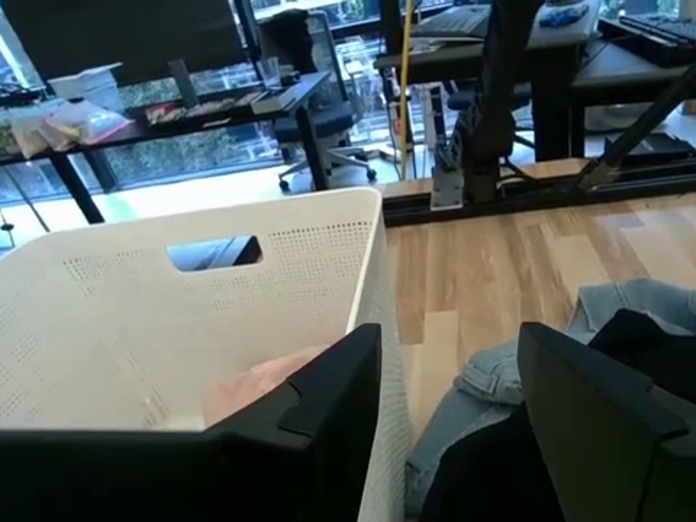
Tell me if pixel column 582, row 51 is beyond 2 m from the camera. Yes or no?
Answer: No
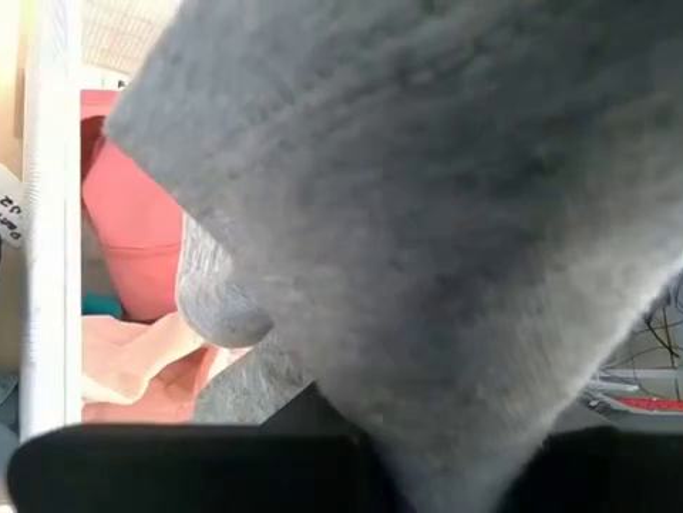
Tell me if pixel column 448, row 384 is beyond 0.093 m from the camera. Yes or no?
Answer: No
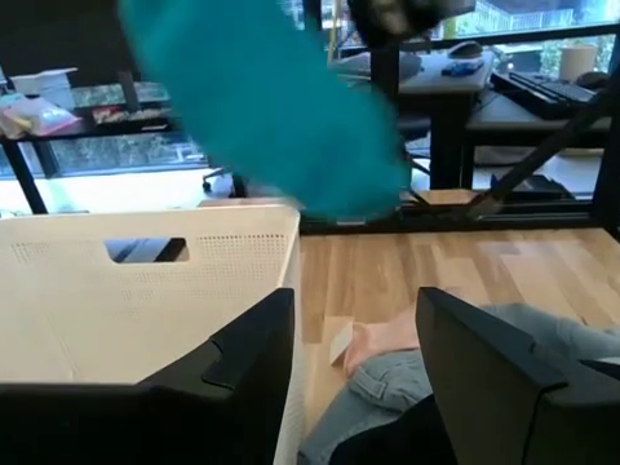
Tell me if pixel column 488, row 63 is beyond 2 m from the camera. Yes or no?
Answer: No
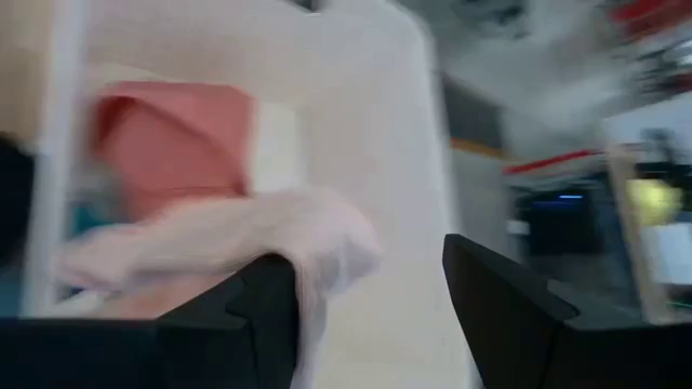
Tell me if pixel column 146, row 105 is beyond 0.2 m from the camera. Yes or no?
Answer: Yes
